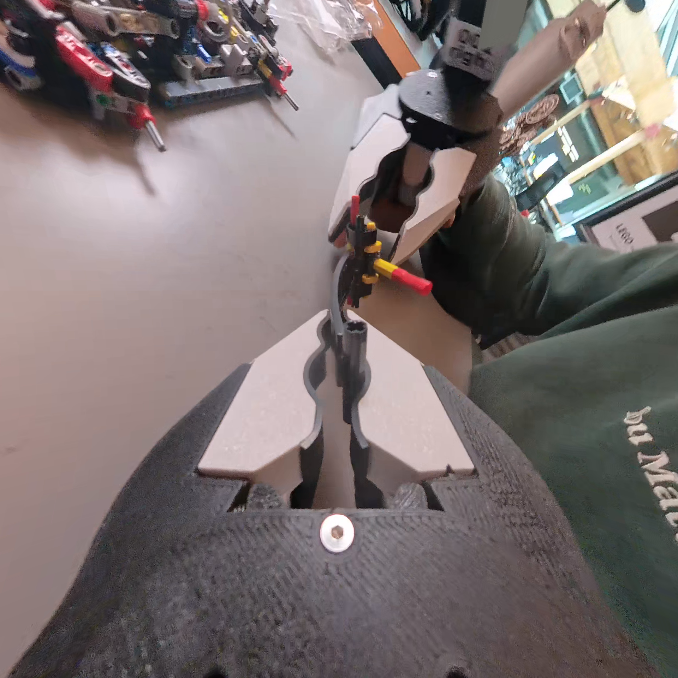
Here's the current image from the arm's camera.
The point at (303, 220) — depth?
Approximately 23 cm.
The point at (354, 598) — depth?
Approximately 4 cm.
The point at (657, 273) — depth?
Approximately 27 cm.
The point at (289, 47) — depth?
Approximately 33 cm.
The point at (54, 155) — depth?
Approximately 13 cm.
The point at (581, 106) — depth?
Approximately 439 cm.
